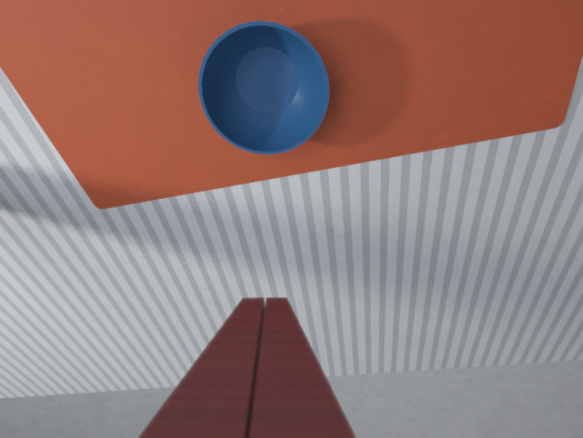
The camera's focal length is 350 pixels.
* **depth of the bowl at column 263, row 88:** 32.8 cm.
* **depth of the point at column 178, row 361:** 63.5 cm.
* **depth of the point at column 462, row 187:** 40.1 cm.
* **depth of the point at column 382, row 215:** 42.7 cm.
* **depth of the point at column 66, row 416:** 215.1 cm.
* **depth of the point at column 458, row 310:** 53.7 cm.
